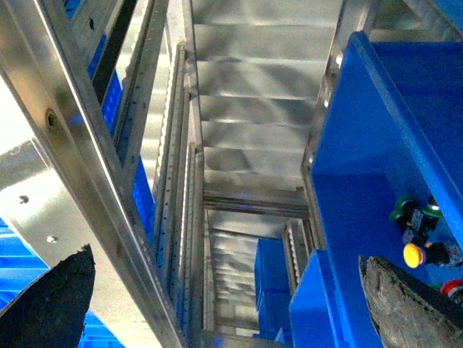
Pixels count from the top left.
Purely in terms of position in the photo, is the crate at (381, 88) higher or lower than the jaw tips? higher
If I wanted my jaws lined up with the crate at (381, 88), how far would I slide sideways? 0.226 m to the right
